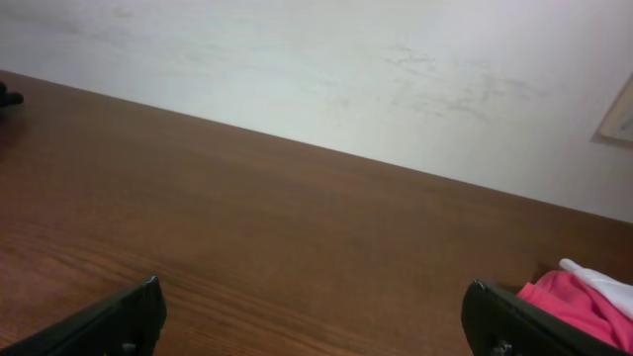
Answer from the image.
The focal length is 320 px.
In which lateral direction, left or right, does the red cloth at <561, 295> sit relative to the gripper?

Right.

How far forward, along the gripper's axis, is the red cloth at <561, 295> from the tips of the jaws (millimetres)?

Roughly 194 millimetres.

